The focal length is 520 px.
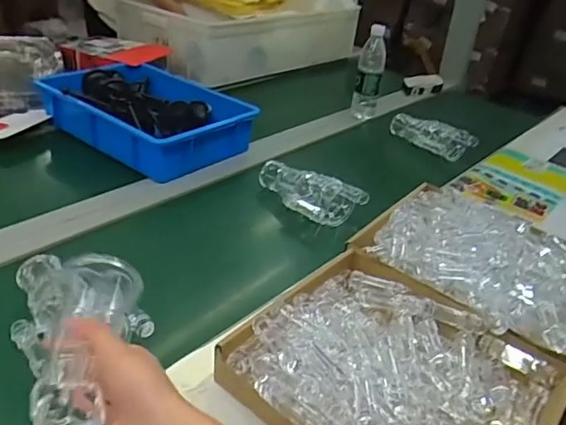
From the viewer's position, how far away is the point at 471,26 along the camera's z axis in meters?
1.700

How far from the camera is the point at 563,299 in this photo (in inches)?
26.36

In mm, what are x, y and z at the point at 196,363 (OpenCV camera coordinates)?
(-95, 166, 569)

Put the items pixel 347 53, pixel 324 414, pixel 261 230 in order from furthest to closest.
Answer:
pixel 347 53 → pixel 261 230 → pixel 324 414

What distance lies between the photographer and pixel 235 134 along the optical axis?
1.041 metres

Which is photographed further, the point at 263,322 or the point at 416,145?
the point at 416,145

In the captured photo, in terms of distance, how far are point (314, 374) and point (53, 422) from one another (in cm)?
23.2

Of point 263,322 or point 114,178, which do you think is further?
point 114,178

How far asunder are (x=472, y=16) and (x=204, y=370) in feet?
5.021

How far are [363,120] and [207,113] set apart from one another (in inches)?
16.76

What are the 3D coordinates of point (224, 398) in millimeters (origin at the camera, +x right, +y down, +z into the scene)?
(-63, 201, 559)

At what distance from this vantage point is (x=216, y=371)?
56.6cm

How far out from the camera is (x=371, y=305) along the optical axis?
2.198 feet

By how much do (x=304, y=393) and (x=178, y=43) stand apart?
4.105ft

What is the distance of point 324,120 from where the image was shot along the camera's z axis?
1356 millimetres

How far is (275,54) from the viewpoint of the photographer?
1.597 m

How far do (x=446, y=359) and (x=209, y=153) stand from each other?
605 mm

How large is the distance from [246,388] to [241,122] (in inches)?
24.29

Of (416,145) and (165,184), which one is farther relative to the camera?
(416,145)

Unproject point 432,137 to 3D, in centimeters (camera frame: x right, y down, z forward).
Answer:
(36.1, -18.1, 124.8)

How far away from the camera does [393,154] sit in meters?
1.253

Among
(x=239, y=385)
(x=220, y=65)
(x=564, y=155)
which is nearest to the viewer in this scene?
(x=239, y=385)

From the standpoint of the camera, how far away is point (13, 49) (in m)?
1.209
